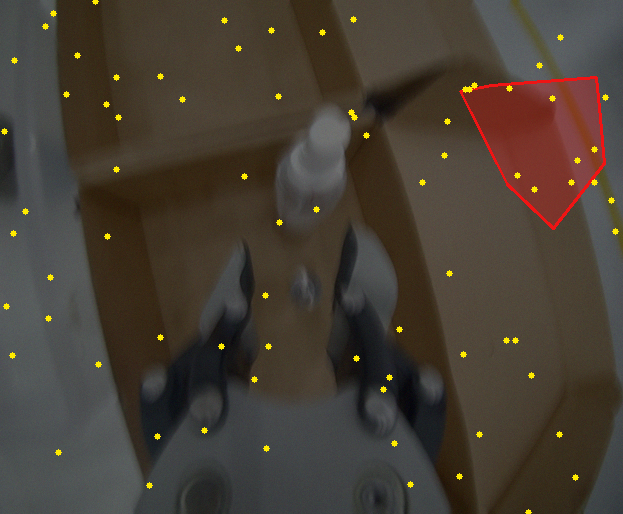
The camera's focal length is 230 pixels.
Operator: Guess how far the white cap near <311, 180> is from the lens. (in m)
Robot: Close to 0.106 m.
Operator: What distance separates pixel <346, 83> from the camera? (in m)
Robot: Somewhere near 0.183 m.
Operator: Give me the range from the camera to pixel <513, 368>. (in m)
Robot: That's 0.189 m.
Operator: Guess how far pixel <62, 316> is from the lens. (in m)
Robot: 0.116 m or so.
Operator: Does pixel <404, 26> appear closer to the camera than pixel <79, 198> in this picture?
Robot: no
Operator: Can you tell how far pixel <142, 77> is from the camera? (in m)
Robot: 0.221 m or so.
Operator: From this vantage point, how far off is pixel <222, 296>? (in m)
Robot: The depth is 0.098 m.
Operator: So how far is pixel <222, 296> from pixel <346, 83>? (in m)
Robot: I'd say 0.188 m.
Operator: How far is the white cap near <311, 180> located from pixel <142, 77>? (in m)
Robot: They're about 0.245 m apart.
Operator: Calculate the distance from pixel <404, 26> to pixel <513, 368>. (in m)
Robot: Straight line: 0.346 m.
